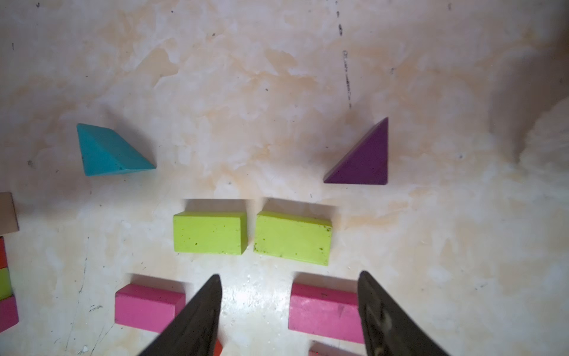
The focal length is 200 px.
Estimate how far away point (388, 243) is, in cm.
16.0
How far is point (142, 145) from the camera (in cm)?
18.7
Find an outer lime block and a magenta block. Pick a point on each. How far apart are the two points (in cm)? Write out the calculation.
Outer lime block: at (289, 236), depth: about 15.5 cm
Magenta block: at (323, 312), depth: about 15.4 cm
Gap across the image: about 6.0 cm
Depth gap = 15.5 - 15.4 = 0.1 cm
Straight-line distance = sqrt(gap across the image^2 + depth gap^2) = sqrt(6.0^2 + 0.1^2) = 6.0 cm
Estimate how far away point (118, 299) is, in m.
0.180
